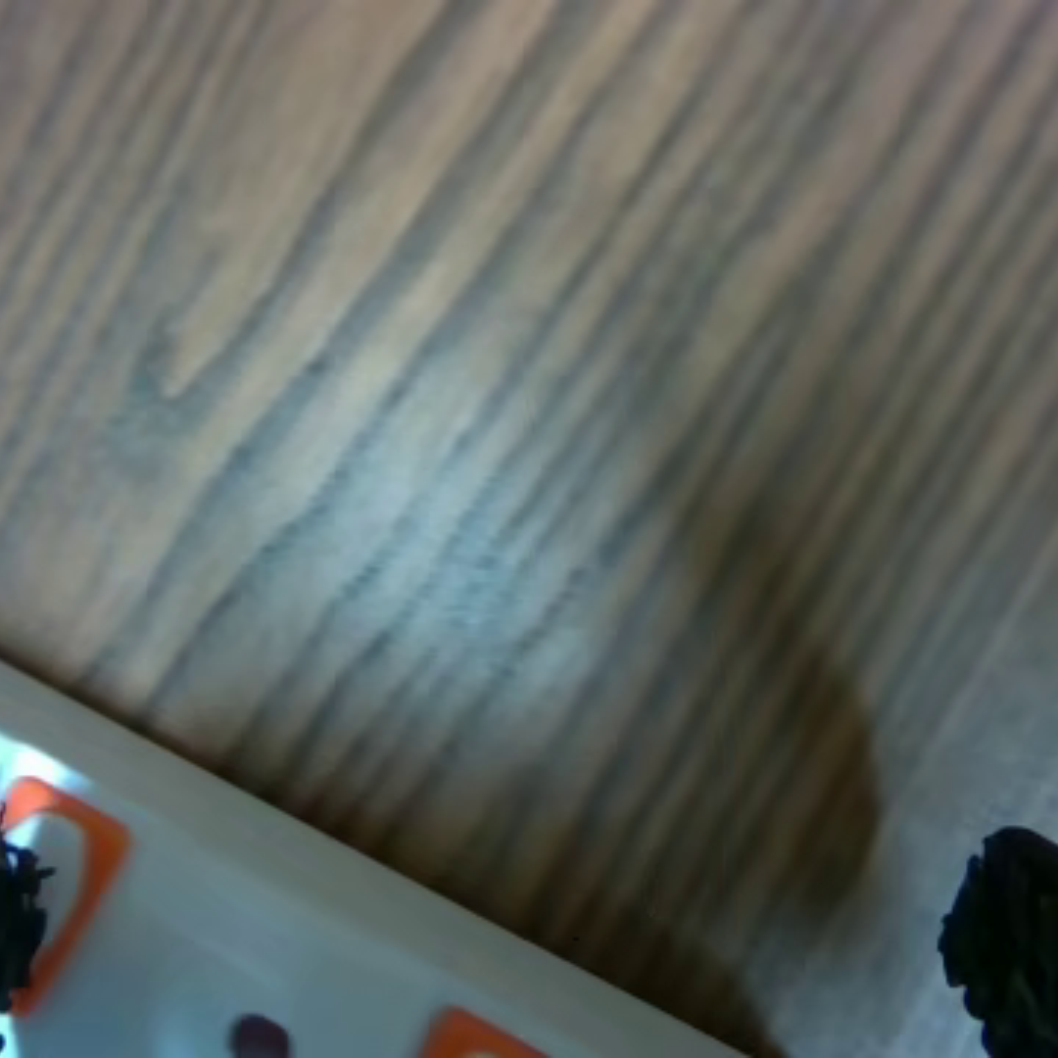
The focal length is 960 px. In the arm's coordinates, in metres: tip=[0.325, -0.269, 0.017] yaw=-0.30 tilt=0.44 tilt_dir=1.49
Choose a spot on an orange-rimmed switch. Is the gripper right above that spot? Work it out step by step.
Orange-rimmed switch: pixel (42, 803)
Where the gripper would land: (534, 799)
Gap right in the image ≈ -0.054 m
Gap up in the image ≈ 0.003 m
Image right, in the arm's axes = (cos(yaw), sin(yaw)) = (cos(-0.30), sin(-0.30)) = (0.955, -0.296)
Image up, in the arm's axes = (-sin(yaw), cos(yaw)) = (0.296, 0.955)
Move = gap right × image right + gap up × image up = -0.054 × (0.955, -0.296) + 0.003 × (0.296, 0.955) = (-0.051, 0.019) m
New position = tip + move = (0.325, -0.269) + (-0.051, 0.019) = (0.274, -0.250) m
Length of the move = √((-0.051)² + 0.019²) = 0.054 m
Lined up (within 0.02 m)? 0.054 ≥ 0.02, so no
